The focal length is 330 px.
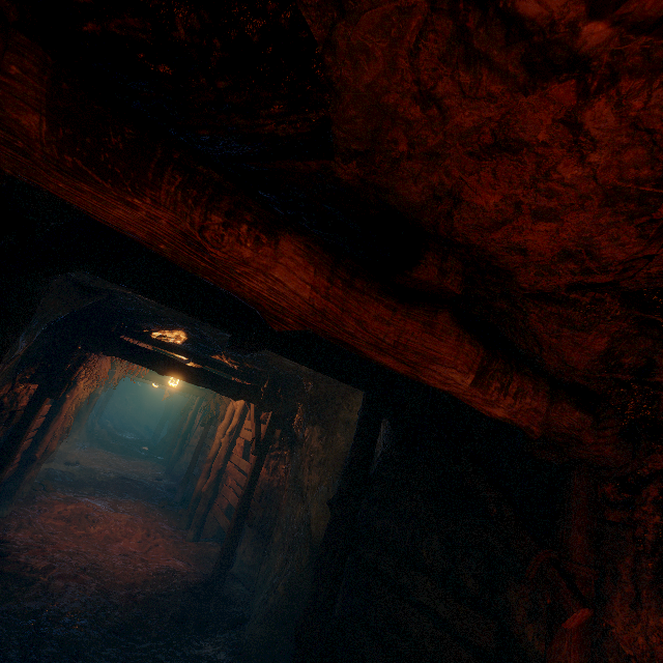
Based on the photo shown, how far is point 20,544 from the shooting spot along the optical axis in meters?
6.11

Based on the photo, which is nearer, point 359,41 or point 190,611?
point 359,41

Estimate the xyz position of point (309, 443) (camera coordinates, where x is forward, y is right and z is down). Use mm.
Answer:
(6676, -449, 2264)

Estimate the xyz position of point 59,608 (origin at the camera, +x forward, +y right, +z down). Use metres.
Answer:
(4.83, -3.96, 4.04)

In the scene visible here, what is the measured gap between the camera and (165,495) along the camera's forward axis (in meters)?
12.1

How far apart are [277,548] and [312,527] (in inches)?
68.8

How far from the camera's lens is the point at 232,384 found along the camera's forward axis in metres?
7.03

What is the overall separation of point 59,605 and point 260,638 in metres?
3.00

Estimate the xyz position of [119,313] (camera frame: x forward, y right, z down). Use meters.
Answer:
(6.25, -3.99, -0.34)

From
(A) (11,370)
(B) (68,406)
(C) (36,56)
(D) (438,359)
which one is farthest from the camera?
(B) (68,406)

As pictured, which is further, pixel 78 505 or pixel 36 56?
pixel 78 505

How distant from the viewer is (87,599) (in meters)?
5.17

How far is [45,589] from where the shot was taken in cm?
508

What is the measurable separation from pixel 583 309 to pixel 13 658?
22.3 feet

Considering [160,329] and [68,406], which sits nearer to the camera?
[160,329]

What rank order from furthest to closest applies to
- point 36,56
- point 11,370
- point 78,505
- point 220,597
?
point 78,505, point 220,597, point 11,370, point 36,56

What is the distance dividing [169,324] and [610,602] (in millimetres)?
6757

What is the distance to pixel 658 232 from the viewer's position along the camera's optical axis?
146 cm

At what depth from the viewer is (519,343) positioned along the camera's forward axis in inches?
92.9

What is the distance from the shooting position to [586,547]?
2254mm

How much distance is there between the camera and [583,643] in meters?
2.11

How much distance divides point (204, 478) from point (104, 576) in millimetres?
4105

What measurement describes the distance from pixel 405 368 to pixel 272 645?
18.6 ft
